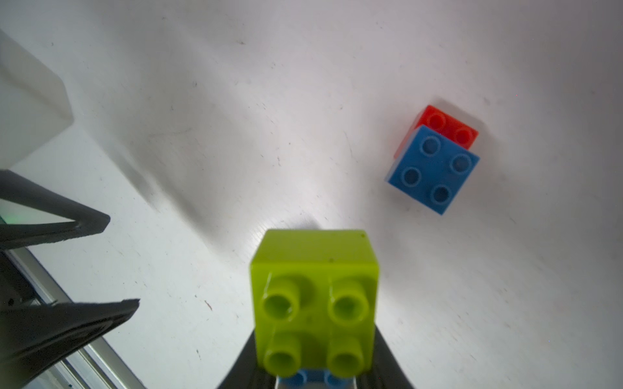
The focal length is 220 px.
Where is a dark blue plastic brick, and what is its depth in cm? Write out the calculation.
Location: (433, 166)
Edges: (402, 150), (460, 187)
Size in pixels = sqrt((460 - 402)^2 + (187 - 150)^2) = 69 px
Physical size: about 3.3 cm
Distance from the camera = focal length * physical size / size in pixels = 220 * 3.3 / 69 = 10.5 cm
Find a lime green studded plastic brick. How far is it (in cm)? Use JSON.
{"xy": [314, 270], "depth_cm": 6.1}
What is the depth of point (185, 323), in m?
0.193
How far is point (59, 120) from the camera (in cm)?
19.2
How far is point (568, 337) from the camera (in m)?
0.138
